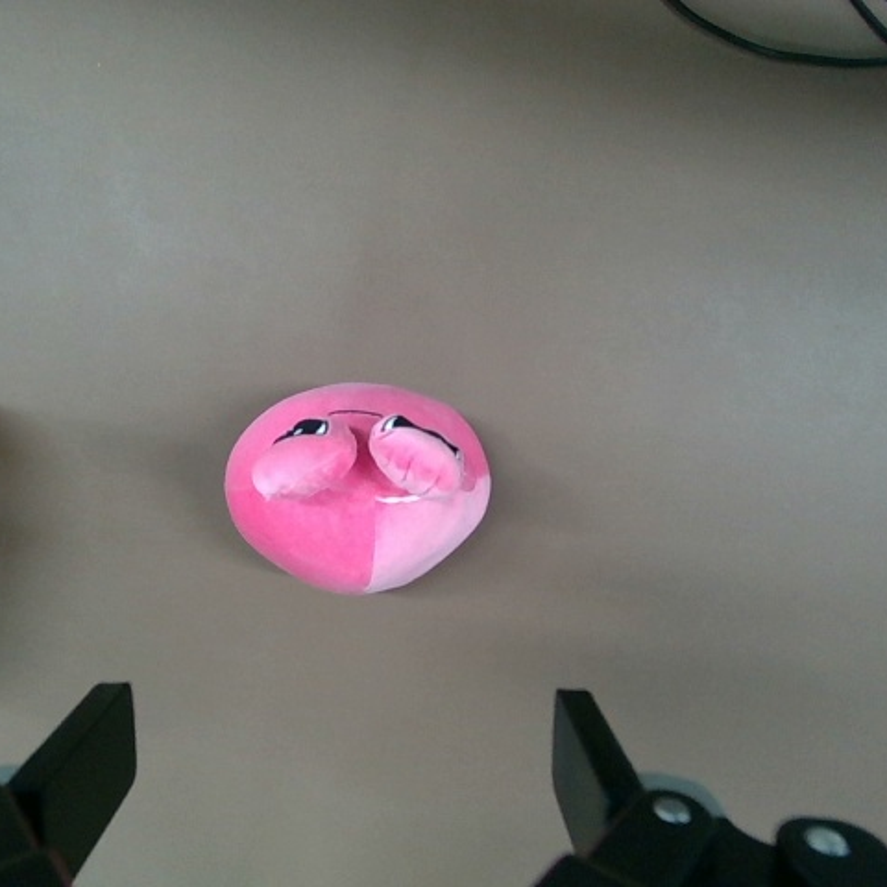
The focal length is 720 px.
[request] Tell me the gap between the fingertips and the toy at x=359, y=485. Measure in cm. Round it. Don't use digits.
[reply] Twenty-six centimetres
